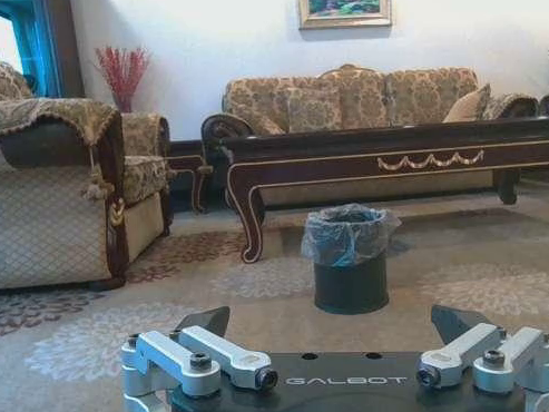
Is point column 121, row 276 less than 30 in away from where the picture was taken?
nope
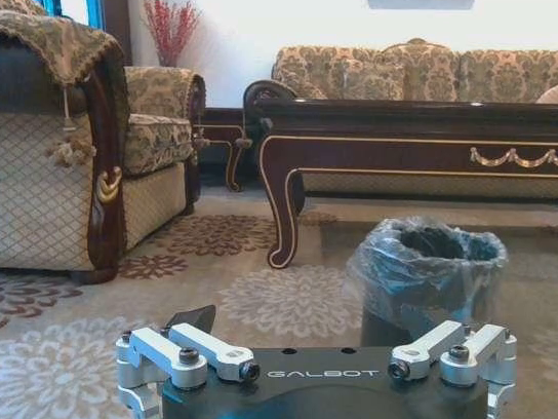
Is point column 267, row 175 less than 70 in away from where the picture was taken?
yep
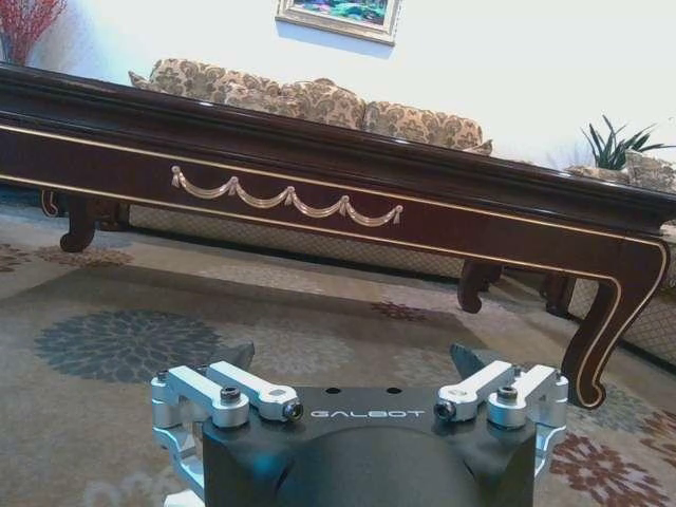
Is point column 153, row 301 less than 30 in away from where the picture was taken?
nope
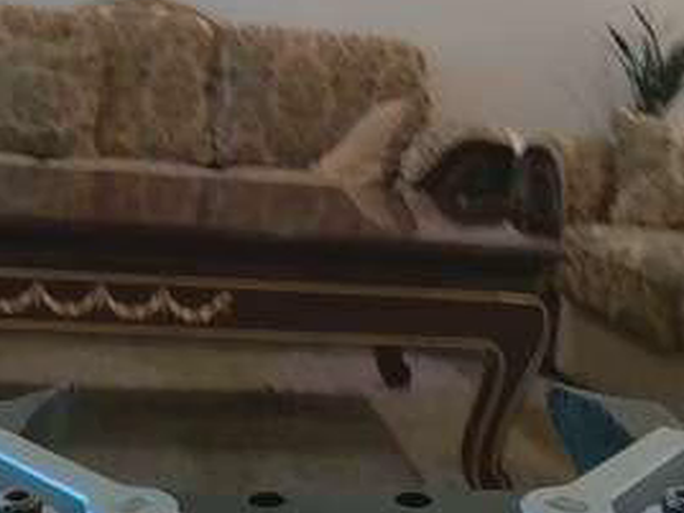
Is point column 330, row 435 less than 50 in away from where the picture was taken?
nope
